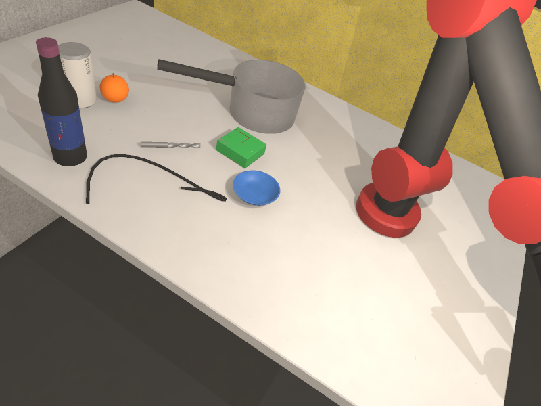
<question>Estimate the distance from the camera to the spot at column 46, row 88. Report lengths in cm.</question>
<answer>66.3</answer>
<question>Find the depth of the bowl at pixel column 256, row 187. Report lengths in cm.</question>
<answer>82.8</answer>
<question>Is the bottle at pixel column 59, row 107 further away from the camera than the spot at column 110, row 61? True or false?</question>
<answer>false</answer>
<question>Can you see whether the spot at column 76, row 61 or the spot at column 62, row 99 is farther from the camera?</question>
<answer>spot at column 76, row 61</answer>
